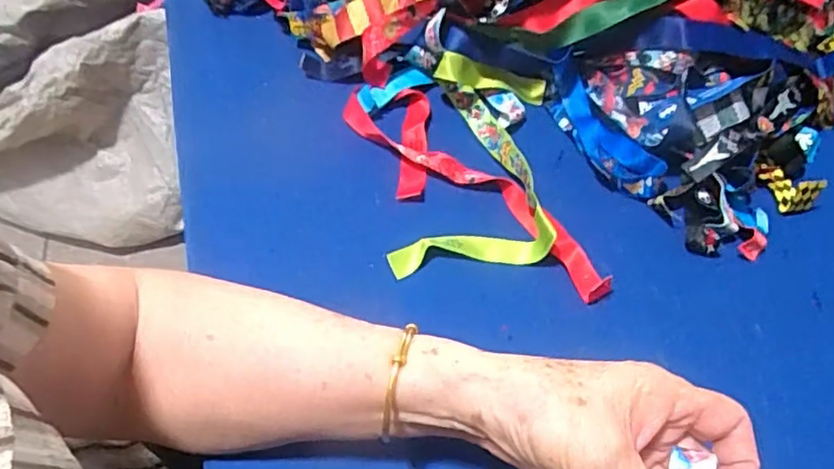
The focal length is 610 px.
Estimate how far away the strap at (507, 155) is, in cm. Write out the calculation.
Opposite edges: (471, 60), (472, 259)
Actual size ~ 14.6 cm
Size in the image = sqrt((472 - 471)**2 + (259 - 60)**2) = 199 px
Distance = focal length * actual size / size in the image = 610 * 14.6 / 199 = 44.8 cm
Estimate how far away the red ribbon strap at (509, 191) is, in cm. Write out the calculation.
Opposite edges: (398, 94), (606, 295)
Actual size ~ 21.2 cm
Size in the image = sqrt((606 - 398)**2 + (295 - 94)**2) = 289 px
Distance = focal length * actual size / size in the image = 610 * 21.2 / 289 = 44.7 cm
